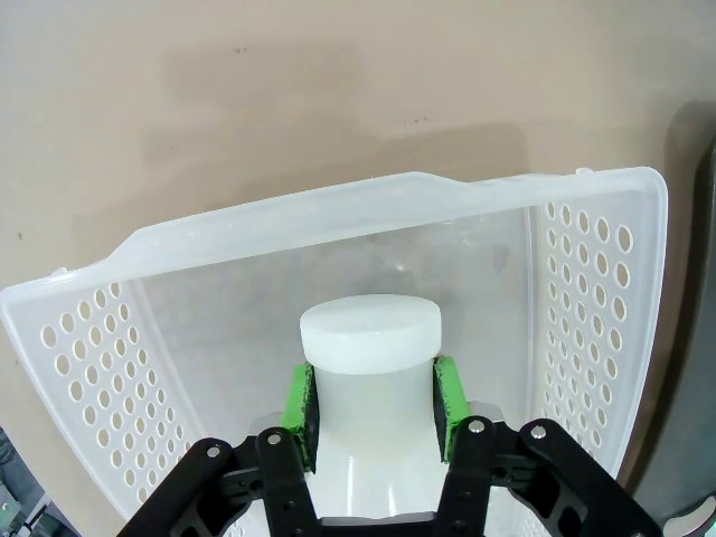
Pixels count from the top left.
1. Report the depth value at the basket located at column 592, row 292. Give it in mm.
Its depth is about 127 mm.
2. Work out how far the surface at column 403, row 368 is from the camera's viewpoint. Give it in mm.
Approximately 129 mm.
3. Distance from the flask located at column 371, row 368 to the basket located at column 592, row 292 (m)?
0.082 m
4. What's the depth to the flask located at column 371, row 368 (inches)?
The camera is 5.0 in from the flask located at column 371, row 368.
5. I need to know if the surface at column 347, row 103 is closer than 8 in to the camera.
Yes.
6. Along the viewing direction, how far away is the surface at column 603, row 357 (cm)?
12.5 cm or so.
